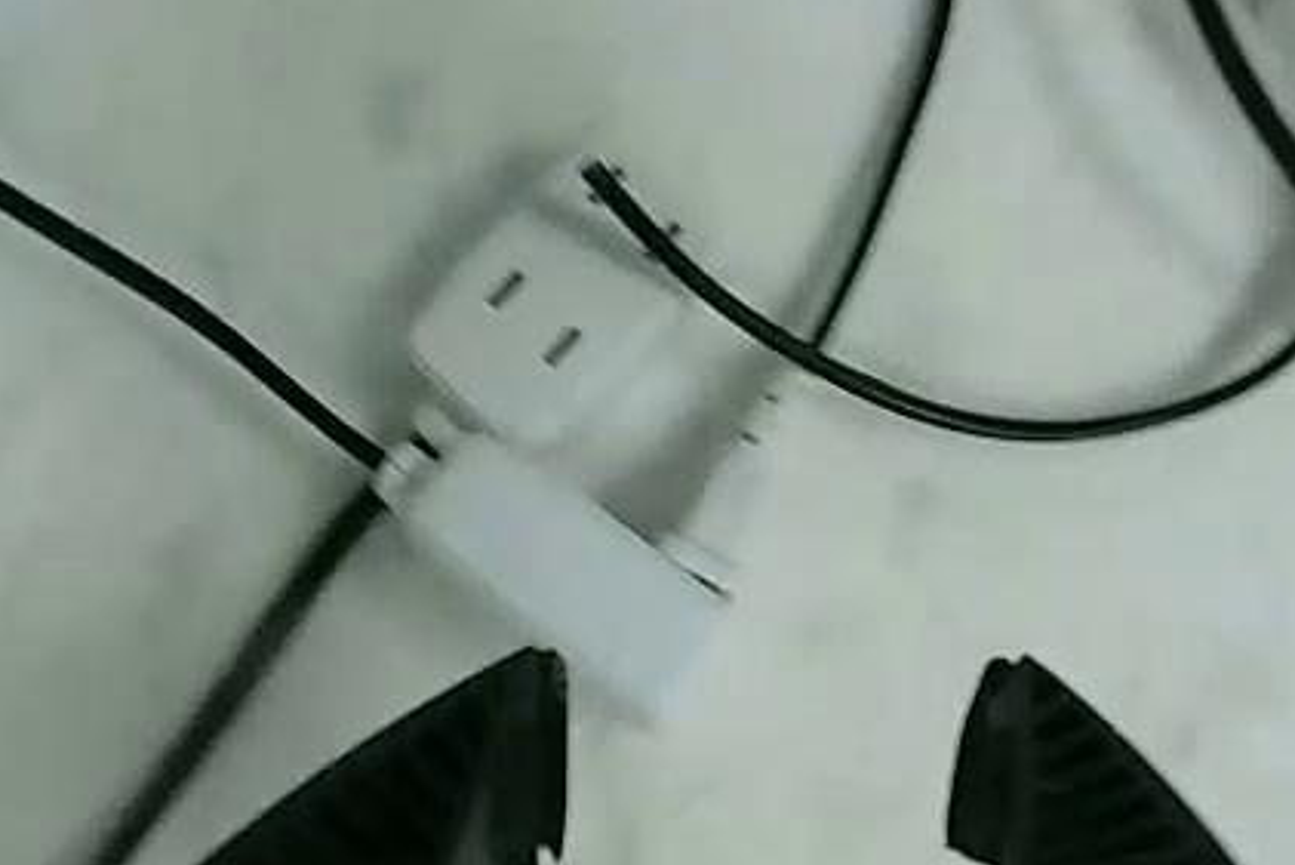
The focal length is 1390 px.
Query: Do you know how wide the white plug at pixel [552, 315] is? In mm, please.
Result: Best guess: 43 mm.
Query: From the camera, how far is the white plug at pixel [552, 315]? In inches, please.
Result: 9.5 in from the camera.
